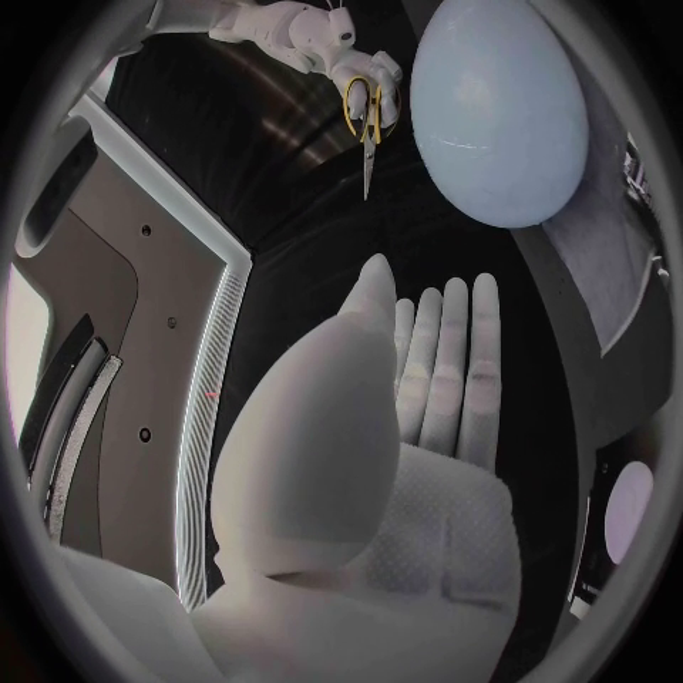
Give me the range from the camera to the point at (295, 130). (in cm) 86
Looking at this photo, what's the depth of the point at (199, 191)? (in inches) 42
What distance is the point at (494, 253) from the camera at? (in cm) 56
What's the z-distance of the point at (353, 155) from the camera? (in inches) 40
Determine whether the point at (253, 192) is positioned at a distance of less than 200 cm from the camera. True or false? True
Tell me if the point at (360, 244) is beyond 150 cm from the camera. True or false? False
